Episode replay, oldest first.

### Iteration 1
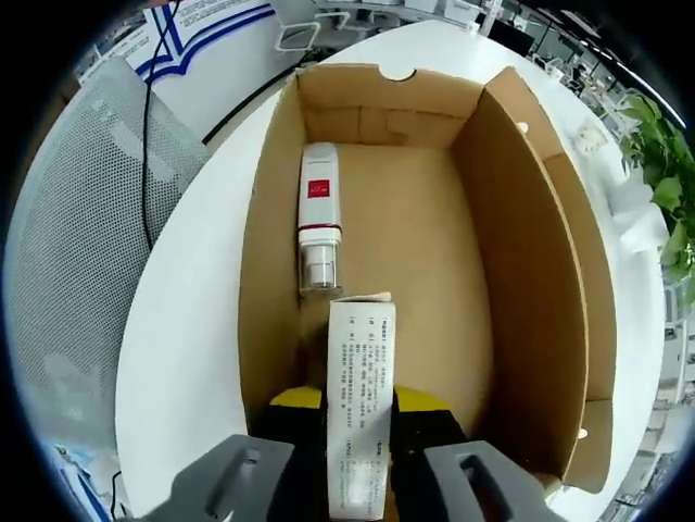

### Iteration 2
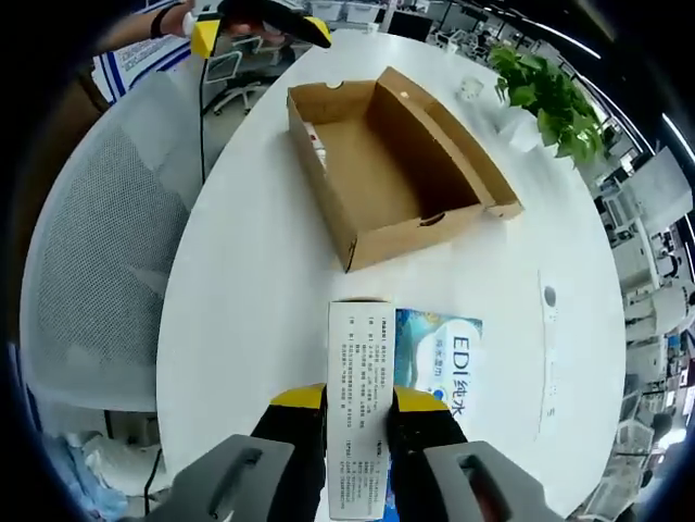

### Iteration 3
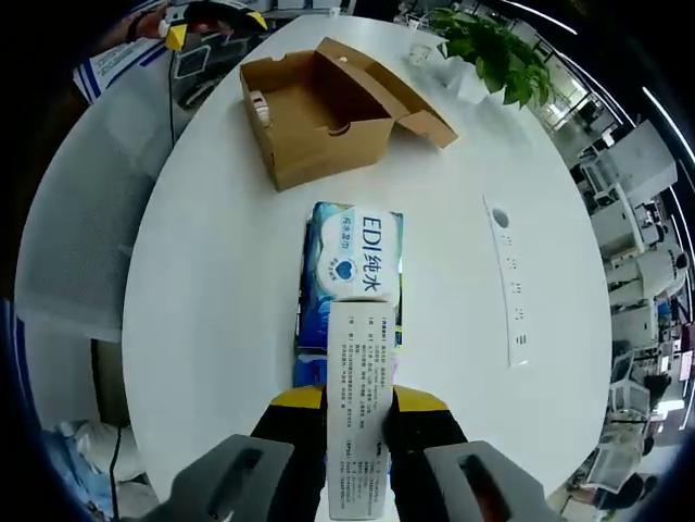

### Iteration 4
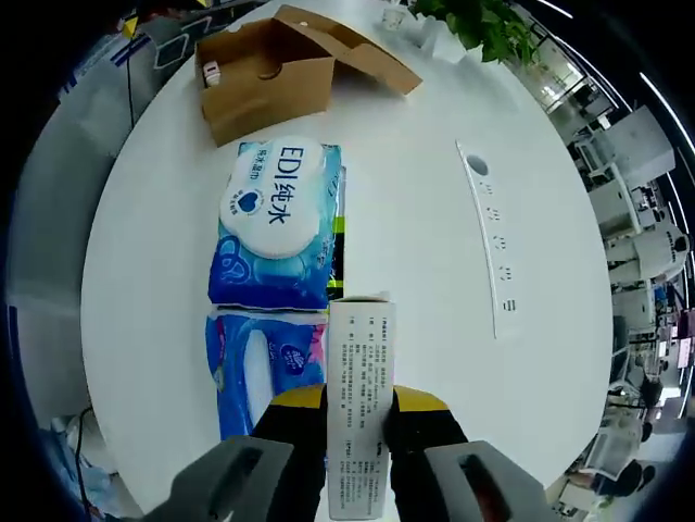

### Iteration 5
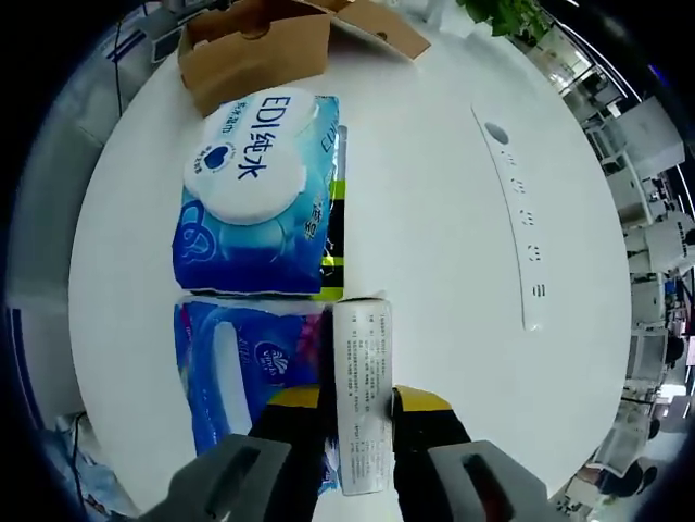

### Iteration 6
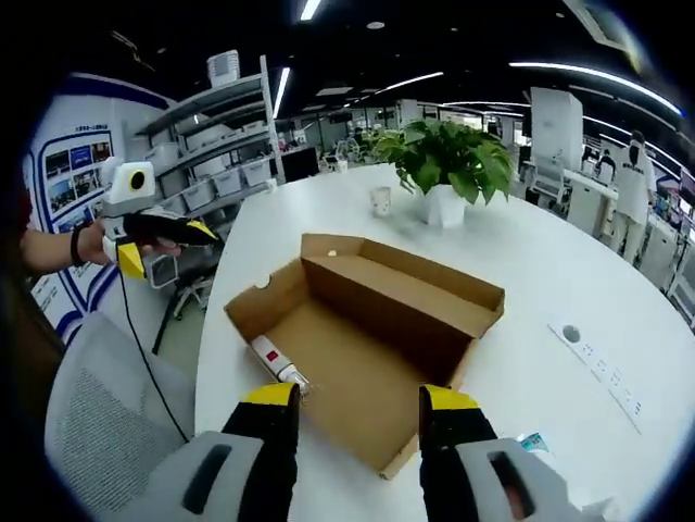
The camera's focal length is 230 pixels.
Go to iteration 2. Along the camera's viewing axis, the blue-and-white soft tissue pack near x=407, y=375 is 18.2cm out.
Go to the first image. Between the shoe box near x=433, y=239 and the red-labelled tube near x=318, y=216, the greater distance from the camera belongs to the shoe box.
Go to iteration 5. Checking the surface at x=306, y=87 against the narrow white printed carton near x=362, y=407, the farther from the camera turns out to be the surface at x=306, y=87.
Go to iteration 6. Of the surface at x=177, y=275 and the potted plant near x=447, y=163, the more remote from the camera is the surface at x=177, y=275.
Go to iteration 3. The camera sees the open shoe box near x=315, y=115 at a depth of 32.0cm.
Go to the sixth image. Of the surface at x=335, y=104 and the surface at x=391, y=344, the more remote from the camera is the surface at x=335, y=104.
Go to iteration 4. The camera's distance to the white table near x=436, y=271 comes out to 23.5cm.
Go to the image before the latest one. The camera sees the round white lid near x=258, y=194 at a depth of 9.2cm.
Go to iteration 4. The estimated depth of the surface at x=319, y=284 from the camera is 16.7cm.
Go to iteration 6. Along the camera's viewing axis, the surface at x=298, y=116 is 480.7cm out.
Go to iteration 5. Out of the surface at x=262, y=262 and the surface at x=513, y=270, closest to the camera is the surface at x=262, y=262.
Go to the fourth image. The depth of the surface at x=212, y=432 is 15.6cm.
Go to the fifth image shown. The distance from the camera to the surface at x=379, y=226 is 17.5cm.
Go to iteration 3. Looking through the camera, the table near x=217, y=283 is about 23.0cm away.
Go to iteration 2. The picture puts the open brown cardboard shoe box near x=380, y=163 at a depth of 32.1cm.
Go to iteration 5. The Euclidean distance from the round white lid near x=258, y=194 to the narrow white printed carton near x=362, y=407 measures 10.2cm.
